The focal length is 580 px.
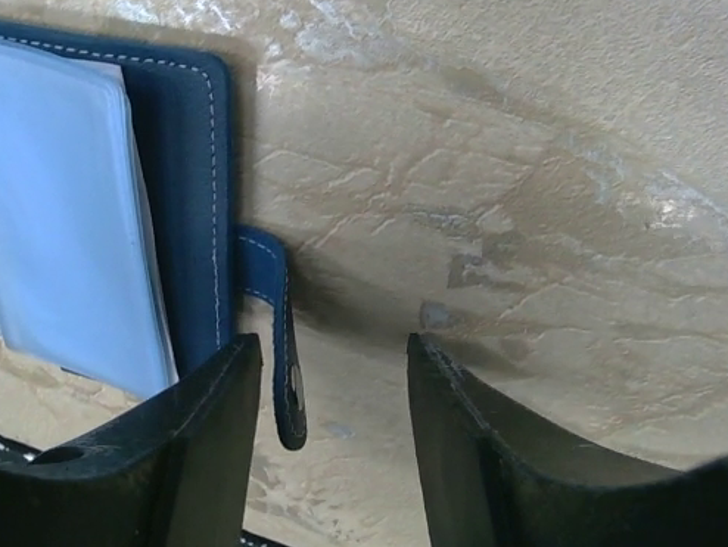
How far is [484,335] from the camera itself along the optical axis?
0.479 feet

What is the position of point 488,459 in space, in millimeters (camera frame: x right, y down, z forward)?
(16, 23, 73)

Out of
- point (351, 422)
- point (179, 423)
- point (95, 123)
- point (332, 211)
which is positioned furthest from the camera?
point (351, 422)

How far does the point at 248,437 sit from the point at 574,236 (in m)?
0.083

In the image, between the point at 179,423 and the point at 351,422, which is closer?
the point at 179,423

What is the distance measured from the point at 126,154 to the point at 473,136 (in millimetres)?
72

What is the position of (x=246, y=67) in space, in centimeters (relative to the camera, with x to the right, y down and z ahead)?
(-2.5, -4.5, 12.4)

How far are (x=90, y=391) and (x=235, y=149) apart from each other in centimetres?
11.2

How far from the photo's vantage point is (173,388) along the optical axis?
0.340ft

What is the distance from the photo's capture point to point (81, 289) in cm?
14.6

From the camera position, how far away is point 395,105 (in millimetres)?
121

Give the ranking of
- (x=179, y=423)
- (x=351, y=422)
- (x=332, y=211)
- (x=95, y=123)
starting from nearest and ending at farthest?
(x=179, y=423) → (x=95, y=123) → (x=332, y=211) → (x=351, y=422)

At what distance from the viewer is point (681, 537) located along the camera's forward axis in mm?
37

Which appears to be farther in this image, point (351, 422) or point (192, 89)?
point (351, 422)

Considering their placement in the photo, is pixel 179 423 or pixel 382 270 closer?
pixel 179 423

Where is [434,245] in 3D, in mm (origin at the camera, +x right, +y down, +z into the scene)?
(16, -6, 136)

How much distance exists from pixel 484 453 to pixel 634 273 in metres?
0.073

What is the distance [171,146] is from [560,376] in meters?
0.108

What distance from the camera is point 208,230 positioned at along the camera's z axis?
0.443 ft

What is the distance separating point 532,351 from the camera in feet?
0.476

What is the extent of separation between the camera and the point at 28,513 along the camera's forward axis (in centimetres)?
4.3

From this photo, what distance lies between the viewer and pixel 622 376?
0.143 metres

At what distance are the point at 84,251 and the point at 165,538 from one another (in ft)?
0.301
